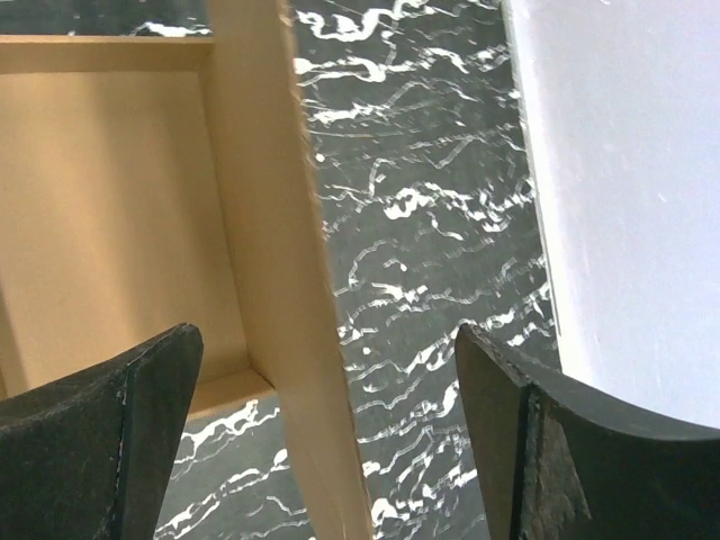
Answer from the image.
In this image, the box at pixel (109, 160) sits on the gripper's left.
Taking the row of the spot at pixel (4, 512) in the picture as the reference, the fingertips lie above it.
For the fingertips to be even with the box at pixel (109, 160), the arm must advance 21.9 cm.
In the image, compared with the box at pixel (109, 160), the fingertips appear lower.
